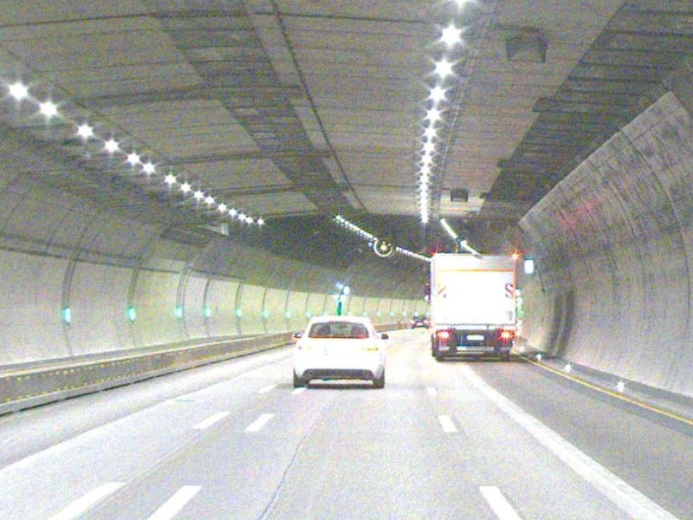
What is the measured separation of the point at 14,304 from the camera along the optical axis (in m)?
75.3

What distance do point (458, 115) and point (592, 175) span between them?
688 inches

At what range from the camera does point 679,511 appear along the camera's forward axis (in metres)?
22.4

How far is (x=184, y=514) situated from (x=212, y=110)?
3526 centimetres

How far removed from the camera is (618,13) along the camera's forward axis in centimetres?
3642

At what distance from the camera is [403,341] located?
5807 cm

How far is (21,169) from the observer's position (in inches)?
2684

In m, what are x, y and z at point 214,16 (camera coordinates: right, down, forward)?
(-1.72, -3.13, 38.66)

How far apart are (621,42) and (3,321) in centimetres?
3597

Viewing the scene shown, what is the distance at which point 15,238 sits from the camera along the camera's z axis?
2881 inches

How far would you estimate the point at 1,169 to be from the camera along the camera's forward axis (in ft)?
217

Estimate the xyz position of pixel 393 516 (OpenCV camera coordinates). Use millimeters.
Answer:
(344, 1851, 21488)

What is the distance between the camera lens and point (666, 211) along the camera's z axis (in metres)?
62.1

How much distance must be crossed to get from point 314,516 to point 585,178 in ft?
183

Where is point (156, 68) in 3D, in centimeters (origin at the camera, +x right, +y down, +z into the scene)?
(-295, -294, 4630)

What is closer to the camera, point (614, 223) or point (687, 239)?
point (687, 239)

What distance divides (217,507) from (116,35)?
19.3 metres

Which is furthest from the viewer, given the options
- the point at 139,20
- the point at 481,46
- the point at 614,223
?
the point at 614,223

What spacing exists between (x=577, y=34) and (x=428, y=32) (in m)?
2.05

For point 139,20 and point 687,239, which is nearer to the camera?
point 139,20

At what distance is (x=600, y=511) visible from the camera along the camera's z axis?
73.0ft

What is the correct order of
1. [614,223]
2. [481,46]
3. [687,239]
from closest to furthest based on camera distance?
[481,46] → [687,239] → [614,223]
